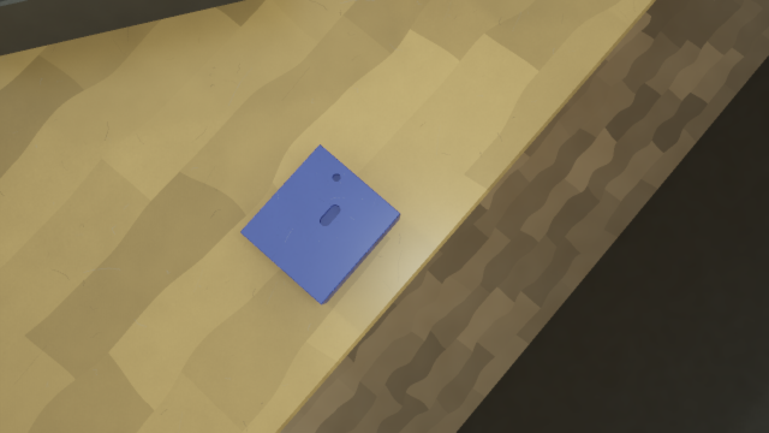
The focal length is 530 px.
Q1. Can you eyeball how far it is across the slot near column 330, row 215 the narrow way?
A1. 0.006 m

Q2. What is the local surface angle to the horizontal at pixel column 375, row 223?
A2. 0 deg

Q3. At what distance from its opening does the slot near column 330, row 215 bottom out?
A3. 0.004 m

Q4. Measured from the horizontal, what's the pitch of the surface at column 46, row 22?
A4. 90 deg

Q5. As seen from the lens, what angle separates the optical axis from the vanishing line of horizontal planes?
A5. 83 deg

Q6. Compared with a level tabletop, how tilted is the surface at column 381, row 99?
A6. 0 deg

